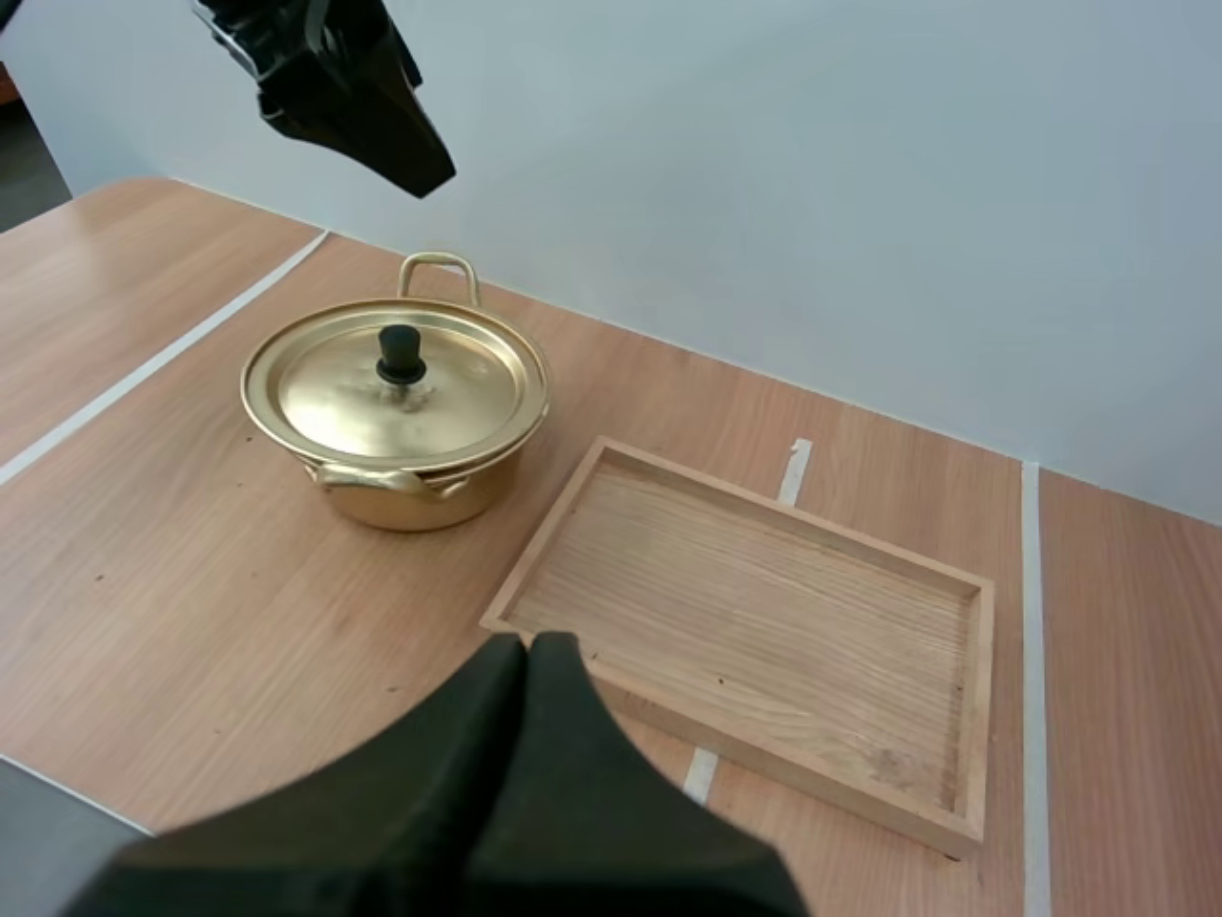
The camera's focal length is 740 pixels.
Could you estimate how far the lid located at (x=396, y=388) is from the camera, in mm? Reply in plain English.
In this image, the depth of the lid located at (x=396, y=388) is roughly 419 mm.

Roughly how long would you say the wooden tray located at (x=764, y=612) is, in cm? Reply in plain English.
The object referred to as the wooden tray located at (x=764, y=612) is roughly 26.0 cm long.

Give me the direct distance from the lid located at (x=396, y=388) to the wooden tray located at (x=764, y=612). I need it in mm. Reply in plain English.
The direct distance between the lid located at (x=396, y=388) and the wooden tray located at (x=764, y=612) works out to 246 mm.

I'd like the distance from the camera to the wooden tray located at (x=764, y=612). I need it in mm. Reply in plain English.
The camera sees the wooden tray located at (x=764, y=612) at a depth of 425 mm.

